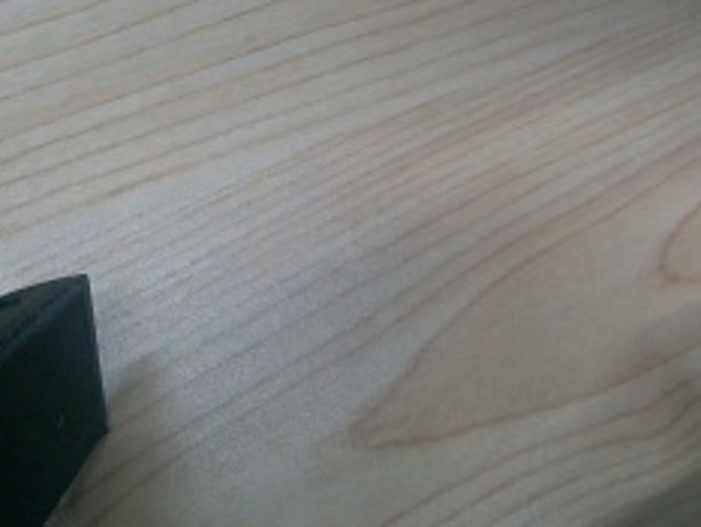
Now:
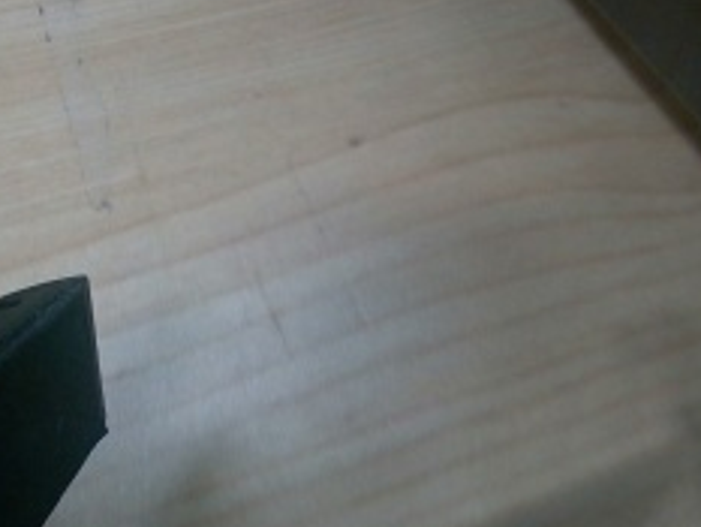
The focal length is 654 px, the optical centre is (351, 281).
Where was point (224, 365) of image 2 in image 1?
[135, 11]
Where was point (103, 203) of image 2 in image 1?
out of view
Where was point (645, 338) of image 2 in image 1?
out of view
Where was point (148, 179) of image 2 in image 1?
out of view
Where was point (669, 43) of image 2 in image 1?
out of view
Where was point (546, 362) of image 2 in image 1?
out of view
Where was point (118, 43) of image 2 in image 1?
out of view
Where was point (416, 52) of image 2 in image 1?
out of view
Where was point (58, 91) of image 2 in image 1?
out of view
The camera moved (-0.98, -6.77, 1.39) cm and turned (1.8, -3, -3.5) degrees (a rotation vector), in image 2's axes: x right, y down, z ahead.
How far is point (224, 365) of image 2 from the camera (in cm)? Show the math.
Match in image 1: (135, 11)
Lens distortion: small
Without the rotation = (135, 11) rotated by (-1.8, 3, 3.5) degrees = (190, 27)
Parallax in y = 27 - 365 = -338 px
Pixels from centre = 27 - 281 = -254 px
Depth = (focal length · move down - pixels from centre · move ahead) / parallax = (654 · (-6.77) - (-254) · 1.39) / (-338) = (-4427.58 - (-353.06)) / (-338) = -4074.52 / (-338) = 12.1 cm
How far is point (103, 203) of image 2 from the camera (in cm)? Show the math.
Match in image 1: out of view, so can't triangulate
Estimated depth ≈ 13.6 cm
